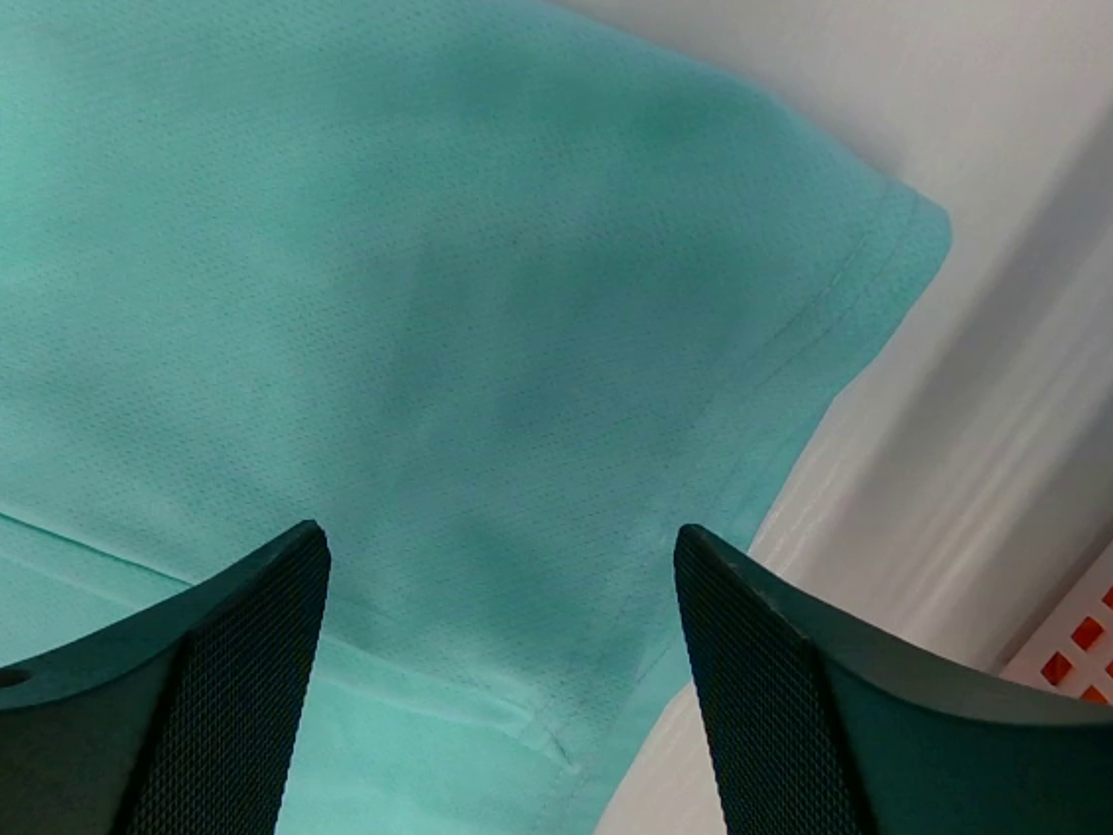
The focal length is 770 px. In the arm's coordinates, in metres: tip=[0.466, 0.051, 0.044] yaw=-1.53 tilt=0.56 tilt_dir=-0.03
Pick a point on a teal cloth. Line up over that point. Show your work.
Teal cloth: at (426, 266)
Where the gripper would land: (494, 493)
Offset right in the picture ≈ -0.014 m
Offset up in the picture ≈ 0.050 m
Picture right, in the arm's axes = (cos(yaw), sin(yaw)) = (cos(-1.53), sin(-1.53)) = (0.041, -0.999)
Picture up, in the arm's axes = (-sin(yaw), cos(yaw)) = (0.999, 0.041)
Move = offset right * picture right + offset up * picture up = -0.014 * (0.041, -0.999) + 0.050 * (0.999, 0.041) = (0.049, 0.016) m
Goal = tip + move = (0.466, 0.051) + (0.049, 0.016) = (0.515, 0.067) m
Distance to move = sqrt(0.049^2 + 0.016^2) = 0.052 m
Lined up before the move (within 0.02 m)? 0.052 >= 0.02, so no
